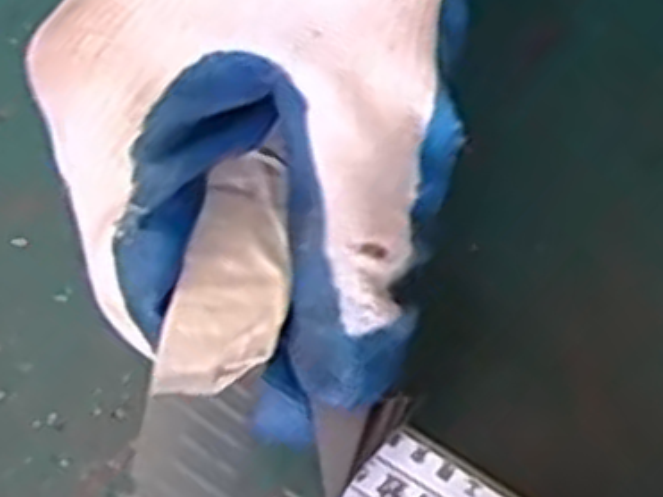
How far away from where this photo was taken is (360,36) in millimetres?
209

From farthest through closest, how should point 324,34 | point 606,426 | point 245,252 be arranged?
point 606,426, point 245,252, point 324,34

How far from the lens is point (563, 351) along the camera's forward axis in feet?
0.878

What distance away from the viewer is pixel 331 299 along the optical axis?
0.713 ft

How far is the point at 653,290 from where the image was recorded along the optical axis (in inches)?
10.67

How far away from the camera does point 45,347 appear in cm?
27.7

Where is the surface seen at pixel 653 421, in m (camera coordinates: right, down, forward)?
(0.069, 0.037, 0.260)

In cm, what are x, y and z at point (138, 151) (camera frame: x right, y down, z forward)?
(-3.2, -1.6, 21.1)

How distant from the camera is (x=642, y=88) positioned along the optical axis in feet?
0.945

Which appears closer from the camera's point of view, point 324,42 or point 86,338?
point 324,42

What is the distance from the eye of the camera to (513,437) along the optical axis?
0.856ft

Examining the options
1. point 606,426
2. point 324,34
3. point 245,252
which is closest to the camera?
point 324,34

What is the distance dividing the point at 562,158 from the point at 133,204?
4.35 inches

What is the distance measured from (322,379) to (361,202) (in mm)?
34

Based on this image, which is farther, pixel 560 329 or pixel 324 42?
pixel 560 329

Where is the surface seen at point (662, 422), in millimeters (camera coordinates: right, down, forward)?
(70, 37, 260)

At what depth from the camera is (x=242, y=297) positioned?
22.2 centimetres

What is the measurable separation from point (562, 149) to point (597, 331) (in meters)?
0.044

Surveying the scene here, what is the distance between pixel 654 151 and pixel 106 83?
0.135m

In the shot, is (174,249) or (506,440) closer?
(174,249)

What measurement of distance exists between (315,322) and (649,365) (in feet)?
0.281

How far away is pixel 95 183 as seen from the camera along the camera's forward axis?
0.216m
